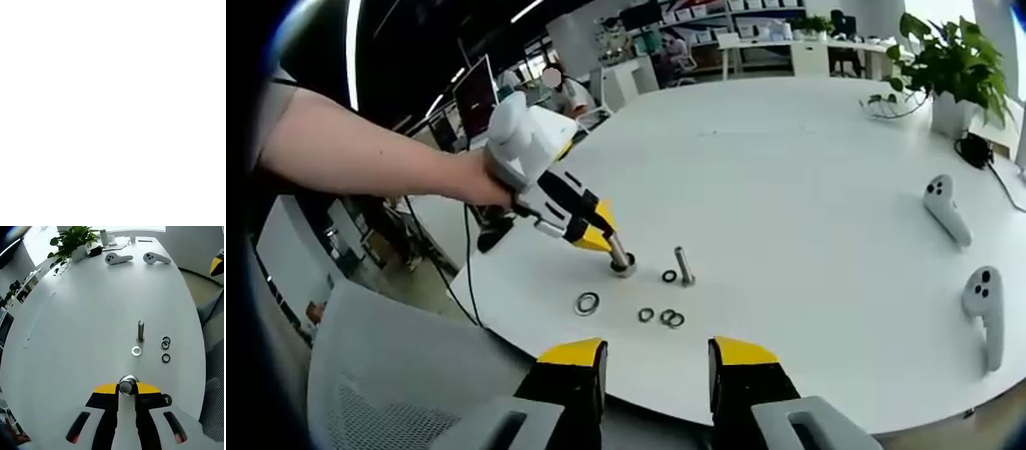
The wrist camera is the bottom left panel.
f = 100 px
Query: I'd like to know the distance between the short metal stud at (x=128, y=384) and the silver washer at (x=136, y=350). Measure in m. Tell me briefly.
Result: Approximately 0.09 metres.
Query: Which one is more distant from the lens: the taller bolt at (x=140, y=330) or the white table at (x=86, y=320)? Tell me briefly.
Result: It's the white table.
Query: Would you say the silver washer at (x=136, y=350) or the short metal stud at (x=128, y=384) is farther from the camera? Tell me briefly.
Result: The silver washer is the farther one.
